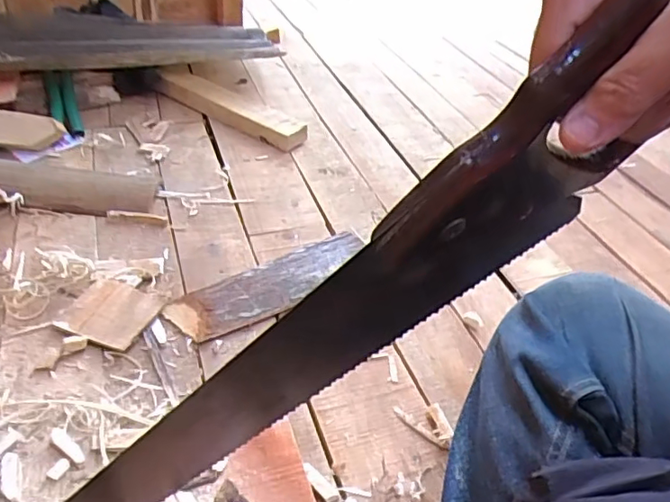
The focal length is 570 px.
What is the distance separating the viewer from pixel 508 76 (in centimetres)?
131.5

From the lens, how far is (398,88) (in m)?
1.168

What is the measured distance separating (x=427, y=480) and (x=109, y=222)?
1.645ft

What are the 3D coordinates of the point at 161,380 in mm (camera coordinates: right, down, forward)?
(-167, 125, 549)

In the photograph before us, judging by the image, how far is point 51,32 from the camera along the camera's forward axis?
1.111m

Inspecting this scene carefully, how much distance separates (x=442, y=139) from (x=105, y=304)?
2.083 ft

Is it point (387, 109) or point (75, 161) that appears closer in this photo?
point (75, 161)

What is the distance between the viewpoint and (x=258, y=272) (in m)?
0.658

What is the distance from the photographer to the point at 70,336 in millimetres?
559

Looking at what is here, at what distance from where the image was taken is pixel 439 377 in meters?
0.585

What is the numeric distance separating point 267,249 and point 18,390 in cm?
31.3

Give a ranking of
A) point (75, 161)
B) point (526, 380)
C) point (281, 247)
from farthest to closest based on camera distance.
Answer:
point (75, 161)
point (281, 247)
point (526, 380)

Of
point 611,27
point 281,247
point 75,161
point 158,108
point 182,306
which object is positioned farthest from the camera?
point 158,108

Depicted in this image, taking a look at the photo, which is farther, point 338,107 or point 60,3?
point 60,3

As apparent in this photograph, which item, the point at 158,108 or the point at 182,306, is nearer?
the point at 182,306

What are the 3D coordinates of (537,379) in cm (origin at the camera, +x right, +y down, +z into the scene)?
(12.9, 8.2, 36.3)

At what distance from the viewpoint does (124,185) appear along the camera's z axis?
0.754 m

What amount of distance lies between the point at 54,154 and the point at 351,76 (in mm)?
618

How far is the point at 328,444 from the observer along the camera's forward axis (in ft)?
1.677

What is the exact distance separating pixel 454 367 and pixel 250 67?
0.784m

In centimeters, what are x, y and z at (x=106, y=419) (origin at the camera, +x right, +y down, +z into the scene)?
(-19.9, 14.7, 49.6)

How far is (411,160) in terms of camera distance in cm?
93.8

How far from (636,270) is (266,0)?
54.45 inches
